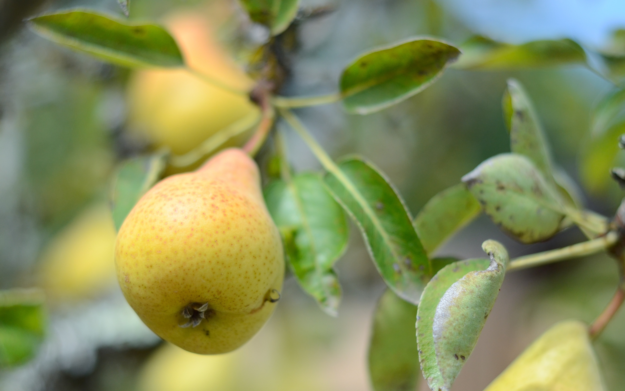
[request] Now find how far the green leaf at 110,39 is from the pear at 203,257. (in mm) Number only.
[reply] 130
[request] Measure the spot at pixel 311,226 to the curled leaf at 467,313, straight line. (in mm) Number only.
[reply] 96
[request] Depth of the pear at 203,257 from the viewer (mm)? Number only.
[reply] 234
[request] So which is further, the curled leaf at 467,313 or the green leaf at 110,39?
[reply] green leaf
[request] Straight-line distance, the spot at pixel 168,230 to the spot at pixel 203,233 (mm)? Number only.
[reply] 12
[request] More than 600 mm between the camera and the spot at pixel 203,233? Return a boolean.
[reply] false
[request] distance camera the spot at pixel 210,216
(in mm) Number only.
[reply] 240
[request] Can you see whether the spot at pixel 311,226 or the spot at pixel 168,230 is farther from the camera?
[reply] spot at pixel 311,226
